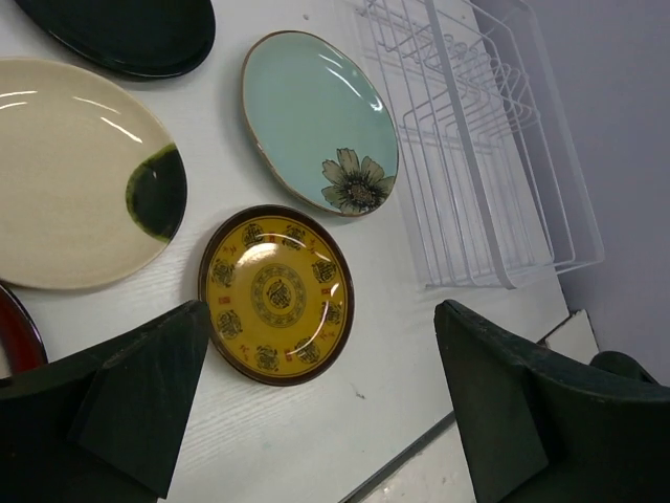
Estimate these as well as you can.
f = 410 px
In this picture, the black plate at pixel (152, 39) is left of the gripper or right? Reply in plain English.
=> Left, as far as I can tell.
How much more forward travel do the fingers need to be level with the black plate at pixel (152, 39)? (Unit: cm) Reply in plain English.
=> About 25.4 cm.
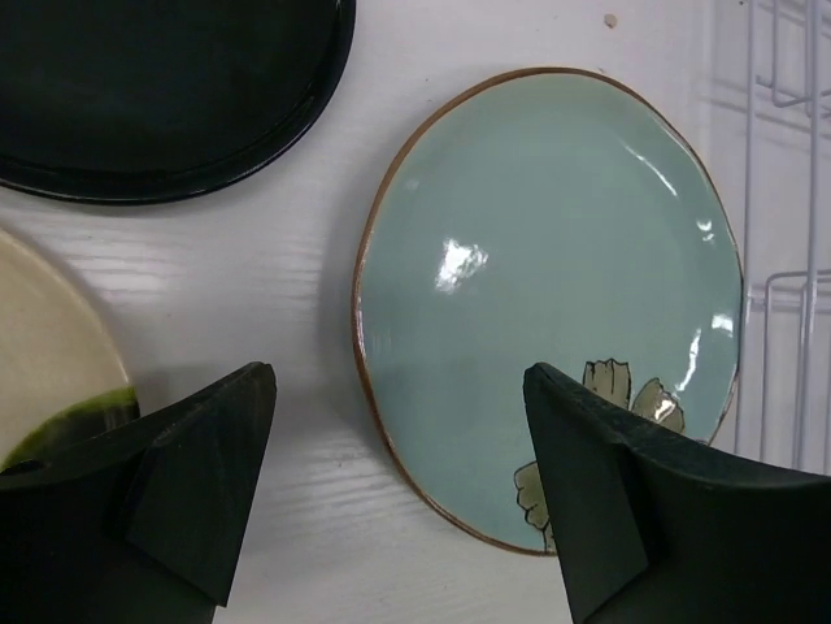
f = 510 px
In this picture, the black plate at pixel (136, 100) is left of the gripper or right? Reply in plain English.
=> Left, as far as I can tell.
How much more forward travel do the fingers need to be level with the teal plate at pixel (549, 226)? (Unit: cm) Reply in plain English.
=> About 8.9 cm.
